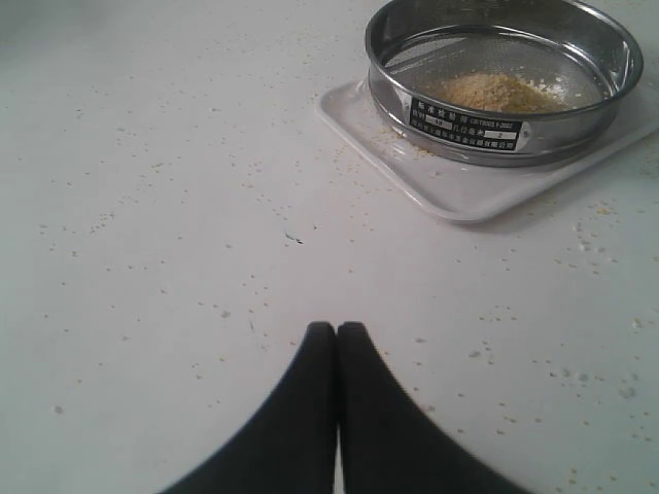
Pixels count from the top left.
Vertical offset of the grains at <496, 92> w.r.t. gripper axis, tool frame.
3.1 centimetres up

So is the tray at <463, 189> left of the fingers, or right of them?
right

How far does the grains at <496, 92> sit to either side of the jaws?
12.3 centimetres right

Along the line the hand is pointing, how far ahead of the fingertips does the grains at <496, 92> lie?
around 28.5 centimetres

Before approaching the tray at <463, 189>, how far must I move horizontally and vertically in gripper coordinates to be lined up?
9.1 centimetres right, then 2.7 centimetres down

